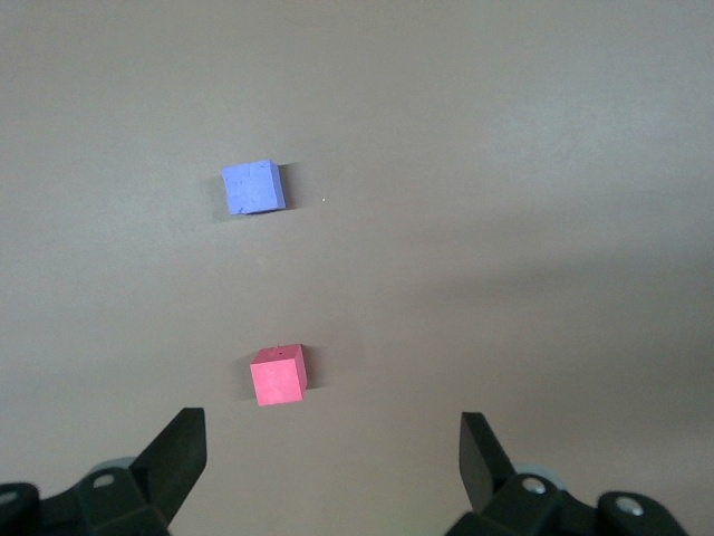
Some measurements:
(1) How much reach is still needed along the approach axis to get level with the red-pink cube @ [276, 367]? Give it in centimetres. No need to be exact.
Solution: Still 40 cm.
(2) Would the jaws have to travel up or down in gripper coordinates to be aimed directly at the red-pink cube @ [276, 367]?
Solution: You'd move down.
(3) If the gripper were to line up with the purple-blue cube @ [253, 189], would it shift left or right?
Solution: Left, I think.
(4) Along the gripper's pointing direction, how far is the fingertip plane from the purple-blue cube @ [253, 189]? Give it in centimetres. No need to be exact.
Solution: Looks like 38 cm.
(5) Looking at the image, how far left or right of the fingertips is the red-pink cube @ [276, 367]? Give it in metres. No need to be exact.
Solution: Maybe 0.10 m to the left.
